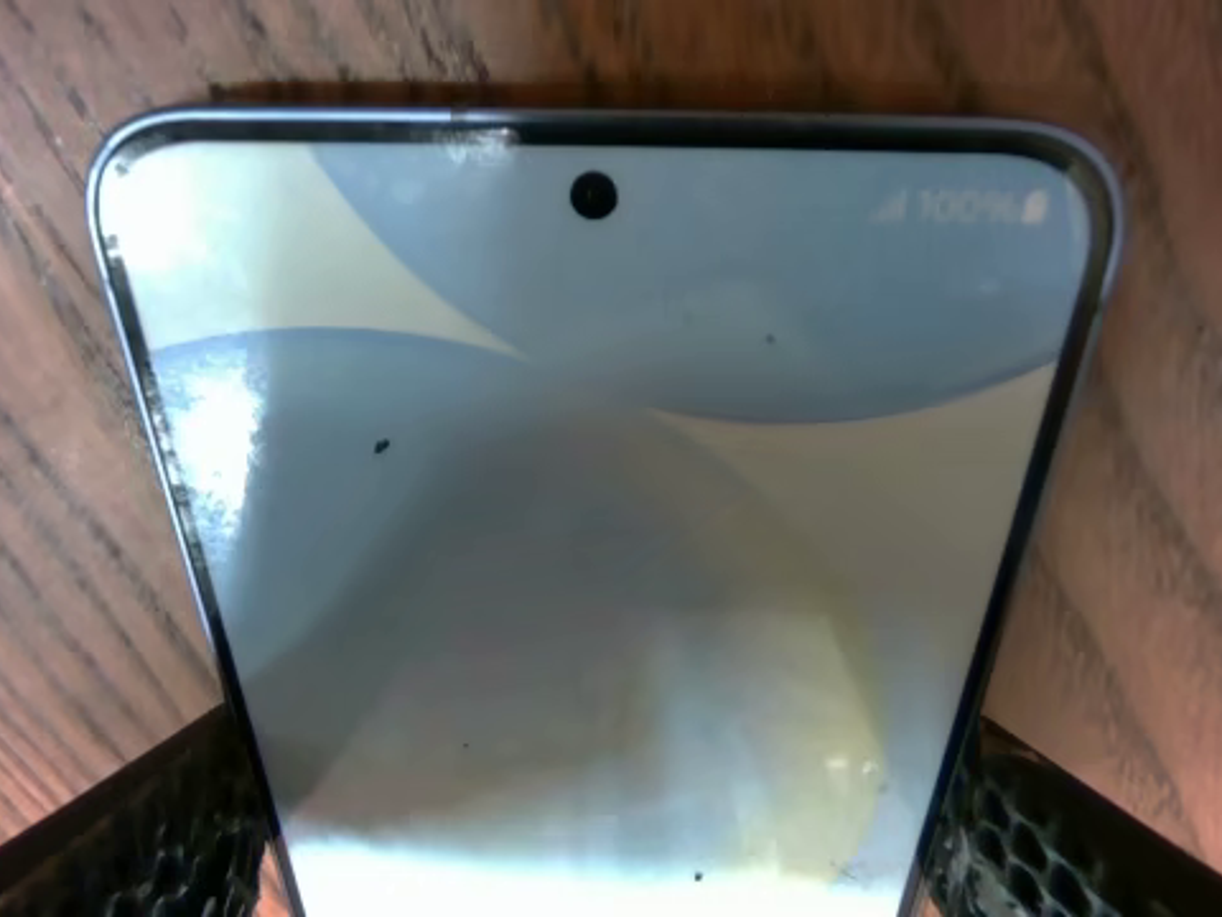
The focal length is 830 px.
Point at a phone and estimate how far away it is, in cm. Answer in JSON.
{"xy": [604, 380], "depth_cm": 6.6}
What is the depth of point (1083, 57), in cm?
6.3
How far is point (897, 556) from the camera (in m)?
0.073
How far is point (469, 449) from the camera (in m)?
0.069
